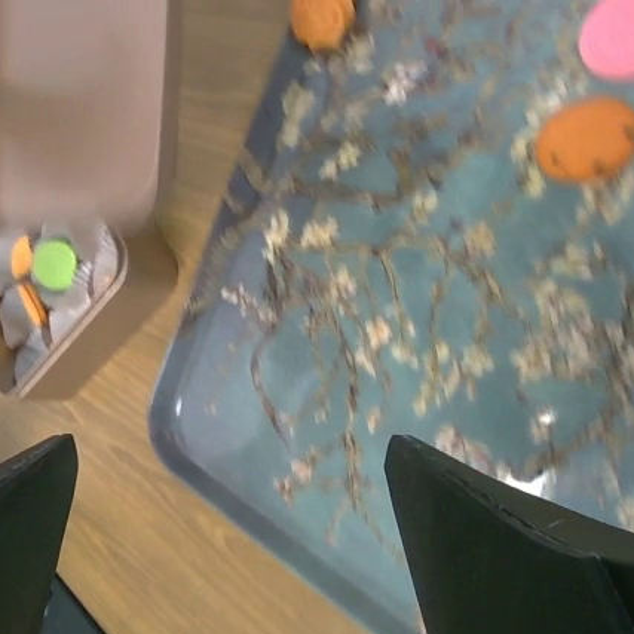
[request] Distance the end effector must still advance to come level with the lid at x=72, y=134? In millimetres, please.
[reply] 206 millimetres
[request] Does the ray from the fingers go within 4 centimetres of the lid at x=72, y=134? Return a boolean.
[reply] false
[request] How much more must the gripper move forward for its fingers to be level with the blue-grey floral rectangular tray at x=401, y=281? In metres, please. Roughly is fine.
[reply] 0.16 metres
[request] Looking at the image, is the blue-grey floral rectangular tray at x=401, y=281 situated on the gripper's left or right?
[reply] right
